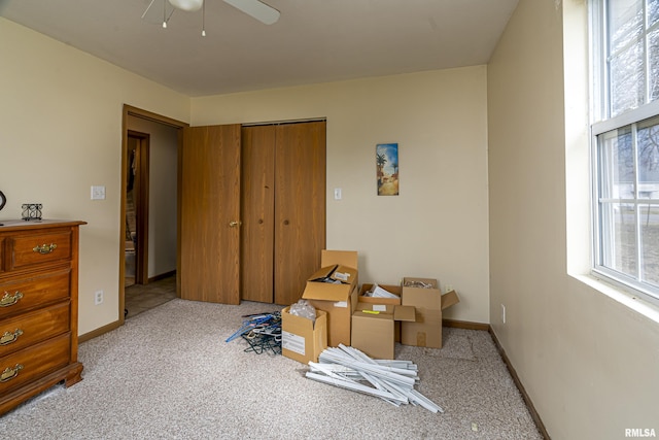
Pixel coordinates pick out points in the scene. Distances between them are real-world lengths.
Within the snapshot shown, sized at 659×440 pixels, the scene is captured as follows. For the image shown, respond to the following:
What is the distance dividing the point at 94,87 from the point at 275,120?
163 cm

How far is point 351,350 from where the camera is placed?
2.07m

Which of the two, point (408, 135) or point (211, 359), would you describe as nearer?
point (211, 359)

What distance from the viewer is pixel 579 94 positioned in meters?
1.18

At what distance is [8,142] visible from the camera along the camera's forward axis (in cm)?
199

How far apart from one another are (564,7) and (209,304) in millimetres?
3690

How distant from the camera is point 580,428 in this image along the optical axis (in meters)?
1.08

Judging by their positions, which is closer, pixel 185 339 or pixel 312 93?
pixel 185 339

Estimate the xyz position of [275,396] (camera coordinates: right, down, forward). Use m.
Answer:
(-0.33, 1.07, 1.72)

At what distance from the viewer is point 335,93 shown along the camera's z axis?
303cm

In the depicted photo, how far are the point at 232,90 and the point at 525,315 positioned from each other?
3.47 metres

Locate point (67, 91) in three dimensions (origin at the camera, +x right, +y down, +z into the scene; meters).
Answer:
(-2.13, -1.05, 2.31)

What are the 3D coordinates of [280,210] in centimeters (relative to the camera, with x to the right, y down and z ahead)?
(-56, -11, 323)

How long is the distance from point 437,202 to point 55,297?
2.99 metres

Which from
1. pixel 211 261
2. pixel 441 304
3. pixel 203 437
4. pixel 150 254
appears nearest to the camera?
pixel 203 437

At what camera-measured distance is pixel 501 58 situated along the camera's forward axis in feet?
7.07

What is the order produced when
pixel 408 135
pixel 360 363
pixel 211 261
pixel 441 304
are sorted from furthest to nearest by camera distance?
pixel 211 261 > pixel 408 135 > pixel 441 304 > pixel 360 363

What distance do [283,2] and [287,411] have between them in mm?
2442

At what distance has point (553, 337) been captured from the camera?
4.36 feet

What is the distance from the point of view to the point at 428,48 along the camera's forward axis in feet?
7.73

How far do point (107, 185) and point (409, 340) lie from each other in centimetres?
302

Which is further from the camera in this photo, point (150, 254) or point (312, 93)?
point (150, 254)

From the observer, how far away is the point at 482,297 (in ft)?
8.73
